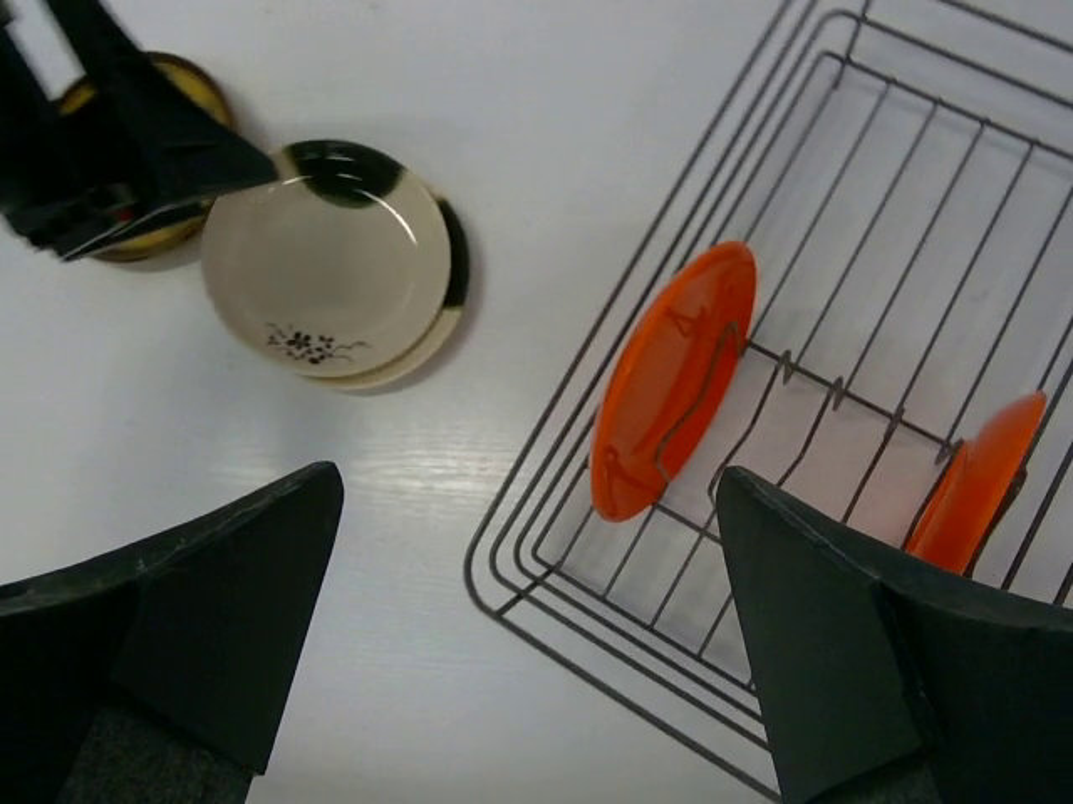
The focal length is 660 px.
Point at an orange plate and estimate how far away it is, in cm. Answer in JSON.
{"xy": [673, 376], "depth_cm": 30.0}
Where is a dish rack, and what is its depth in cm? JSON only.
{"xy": [884, 151], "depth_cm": 41.3}
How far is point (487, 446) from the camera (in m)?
0.407
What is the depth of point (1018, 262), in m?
0.392
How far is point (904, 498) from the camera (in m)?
0.374
